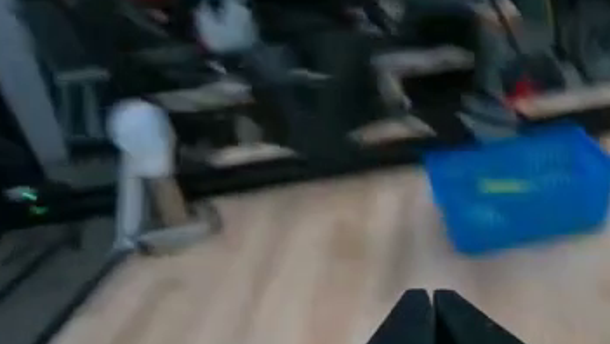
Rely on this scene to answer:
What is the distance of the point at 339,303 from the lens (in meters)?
0.460

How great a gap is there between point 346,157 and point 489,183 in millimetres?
219

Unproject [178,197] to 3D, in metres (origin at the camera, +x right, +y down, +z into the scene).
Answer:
(-0.137, 0.029, 0.652)

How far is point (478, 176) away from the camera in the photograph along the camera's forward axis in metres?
0.539

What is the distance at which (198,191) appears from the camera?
76.0 centimetres

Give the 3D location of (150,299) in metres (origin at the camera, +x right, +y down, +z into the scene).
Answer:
(-0.144, 0.121, 0.551)

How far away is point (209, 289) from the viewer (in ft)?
1.770

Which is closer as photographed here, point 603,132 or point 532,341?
point 532,341

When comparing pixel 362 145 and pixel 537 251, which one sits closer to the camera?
pixel 537 251

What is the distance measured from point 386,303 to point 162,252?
0.940ft

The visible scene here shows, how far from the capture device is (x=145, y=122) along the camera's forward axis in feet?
2.017

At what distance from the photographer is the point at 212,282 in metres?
0.549

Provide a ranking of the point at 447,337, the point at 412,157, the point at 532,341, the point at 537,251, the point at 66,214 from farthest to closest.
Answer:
the point at 66,214 → the point at 412,157 → the point at 537,251 → the point at 532,341 → the point at 447,337

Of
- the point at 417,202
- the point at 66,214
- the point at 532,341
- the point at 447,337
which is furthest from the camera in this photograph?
the point at 66,214

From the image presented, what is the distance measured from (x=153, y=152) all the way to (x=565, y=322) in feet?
1.436

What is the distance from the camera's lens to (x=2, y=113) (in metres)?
0.899

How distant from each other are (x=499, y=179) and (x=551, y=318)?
0.637ft

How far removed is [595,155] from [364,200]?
0.256 m

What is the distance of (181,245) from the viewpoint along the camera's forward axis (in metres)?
0.627

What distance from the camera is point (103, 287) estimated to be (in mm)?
601

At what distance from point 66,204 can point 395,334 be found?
0.823 m

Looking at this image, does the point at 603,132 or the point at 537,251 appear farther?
the point at 603,132

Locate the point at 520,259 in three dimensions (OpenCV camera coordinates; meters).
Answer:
(0.179, 0.072, 0.448)
